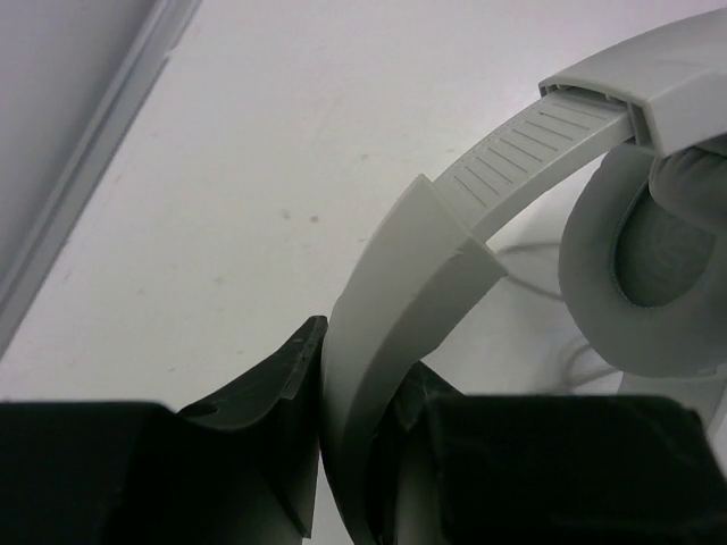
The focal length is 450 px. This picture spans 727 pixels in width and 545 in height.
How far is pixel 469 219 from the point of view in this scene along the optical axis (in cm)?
9.1

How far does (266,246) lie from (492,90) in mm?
235

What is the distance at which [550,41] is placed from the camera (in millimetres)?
356

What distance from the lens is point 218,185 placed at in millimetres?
409

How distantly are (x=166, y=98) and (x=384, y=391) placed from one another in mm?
431

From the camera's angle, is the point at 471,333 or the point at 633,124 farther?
the point at 471,333

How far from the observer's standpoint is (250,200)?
1.323 ft

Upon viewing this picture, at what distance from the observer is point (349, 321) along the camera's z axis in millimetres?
109

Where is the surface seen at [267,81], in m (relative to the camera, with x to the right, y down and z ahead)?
(-0.090, -0.179, 0.400)

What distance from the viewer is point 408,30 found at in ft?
1.236

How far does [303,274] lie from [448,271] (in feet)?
1.029

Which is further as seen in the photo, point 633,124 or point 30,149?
point 30,149

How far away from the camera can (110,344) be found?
430 millimetres

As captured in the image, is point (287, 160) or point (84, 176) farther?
point (84, 176)

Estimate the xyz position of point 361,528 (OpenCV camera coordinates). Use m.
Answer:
(-0.001, 0.067, 0.119)

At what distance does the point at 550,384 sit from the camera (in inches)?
14.11

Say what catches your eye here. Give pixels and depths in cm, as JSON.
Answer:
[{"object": "padded earcup", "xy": [658, 261], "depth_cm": 17.8}, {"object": "headphones", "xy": [534, 159], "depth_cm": 9.4}]

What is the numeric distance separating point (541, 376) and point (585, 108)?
0.300m
